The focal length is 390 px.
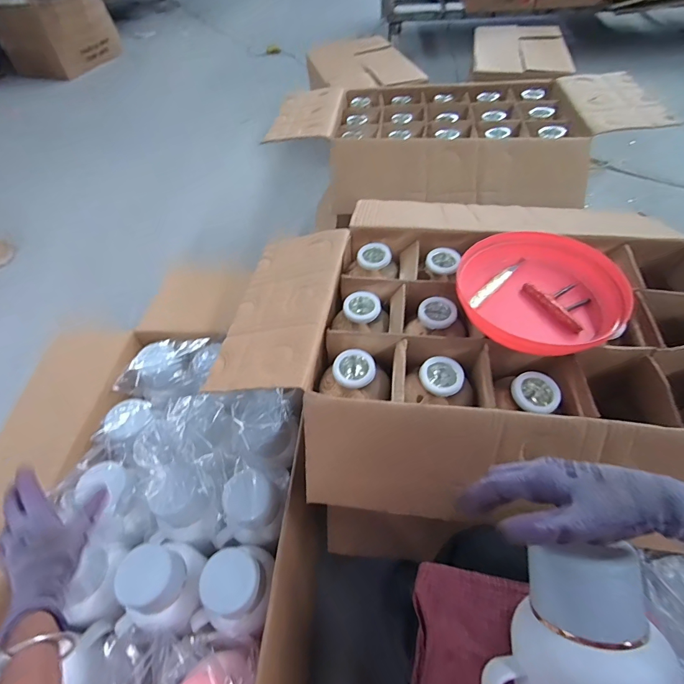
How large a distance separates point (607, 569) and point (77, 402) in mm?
845

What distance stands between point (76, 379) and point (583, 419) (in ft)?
2.81

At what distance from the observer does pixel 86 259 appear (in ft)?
5.38

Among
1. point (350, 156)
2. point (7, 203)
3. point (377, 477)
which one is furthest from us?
point (7, 203)

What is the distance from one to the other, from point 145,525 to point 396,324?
561mm

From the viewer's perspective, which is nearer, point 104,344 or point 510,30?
point 104,344

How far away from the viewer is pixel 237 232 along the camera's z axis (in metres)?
1.77

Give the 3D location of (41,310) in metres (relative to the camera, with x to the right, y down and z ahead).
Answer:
(-1.194, -0.125, 1.545)

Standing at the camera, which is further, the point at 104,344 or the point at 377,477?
the point at 104,344

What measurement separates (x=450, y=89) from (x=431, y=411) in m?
1.02

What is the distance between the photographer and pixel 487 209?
2.563ft

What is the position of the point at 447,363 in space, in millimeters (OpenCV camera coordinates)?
(144, 29, 530)

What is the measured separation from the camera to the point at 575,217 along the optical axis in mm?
809

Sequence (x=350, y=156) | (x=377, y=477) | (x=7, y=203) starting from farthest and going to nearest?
(x=7, y=203) → (x=350, y=156) → (x=377, y=477)

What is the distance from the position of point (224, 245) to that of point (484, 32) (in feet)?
5.21

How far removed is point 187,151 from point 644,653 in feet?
7.74

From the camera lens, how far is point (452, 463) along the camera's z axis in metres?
0.52

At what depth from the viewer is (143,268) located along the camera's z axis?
1749 mm

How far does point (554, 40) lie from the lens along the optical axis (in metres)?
1.74

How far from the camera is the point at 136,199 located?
174.2 centimetres

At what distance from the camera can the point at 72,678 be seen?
57.4cm

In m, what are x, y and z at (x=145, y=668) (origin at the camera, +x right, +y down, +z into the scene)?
(-0.251, 0.417, 0.496)

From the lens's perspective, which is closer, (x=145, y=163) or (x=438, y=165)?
(x=438, y=165)
